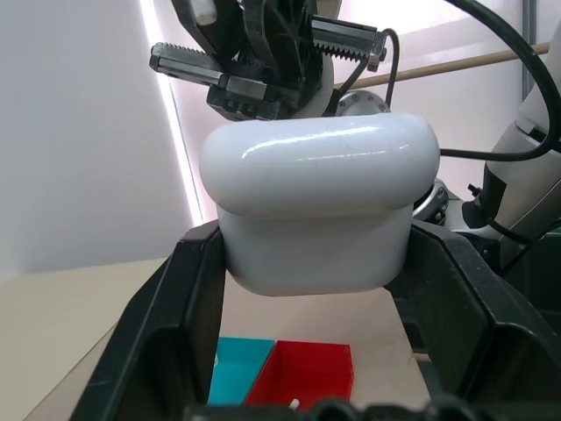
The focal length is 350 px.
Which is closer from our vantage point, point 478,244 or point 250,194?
point 250,194

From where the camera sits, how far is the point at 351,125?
7.1 centimetres

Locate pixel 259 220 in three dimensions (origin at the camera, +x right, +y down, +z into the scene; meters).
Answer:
(-0.005, 0.002, 0.083)

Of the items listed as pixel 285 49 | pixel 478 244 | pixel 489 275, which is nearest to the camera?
pixel 489 275

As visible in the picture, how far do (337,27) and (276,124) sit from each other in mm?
82

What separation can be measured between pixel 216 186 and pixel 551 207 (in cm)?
28.1

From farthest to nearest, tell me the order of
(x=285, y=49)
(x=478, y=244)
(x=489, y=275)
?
(x=478, y=244), (x=285, y=49), (x=489, y=275)

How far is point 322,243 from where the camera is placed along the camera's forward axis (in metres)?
0.09

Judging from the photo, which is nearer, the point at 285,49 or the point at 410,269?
the point at 410,269

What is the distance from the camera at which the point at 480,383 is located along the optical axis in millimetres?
63

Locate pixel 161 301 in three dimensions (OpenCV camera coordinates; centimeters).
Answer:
(-2.2, 1.7, 6.5)

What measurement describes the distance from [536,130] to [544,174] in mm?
32

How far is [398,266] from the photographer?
9.0 centimetres

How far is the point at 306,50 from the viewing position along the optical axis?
136mm

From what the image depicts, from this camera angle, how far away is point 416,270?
8.7 cm

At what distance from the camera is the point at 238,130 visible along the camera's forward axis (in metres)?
0.07

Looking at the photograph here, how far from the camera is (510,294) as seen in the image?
6.4 centimetres

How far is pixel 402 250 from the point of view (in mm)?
89

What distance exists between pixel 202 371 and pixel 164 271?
0.071ft

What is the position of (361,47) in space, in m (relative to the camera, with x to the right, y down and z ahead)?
(0.033, -0.067, 0.138)

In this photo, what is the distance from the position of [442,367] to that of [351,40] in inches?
4.76

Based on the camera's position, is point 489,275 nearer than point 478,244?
Yes

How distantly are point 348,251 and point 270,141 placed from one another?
0.04 m
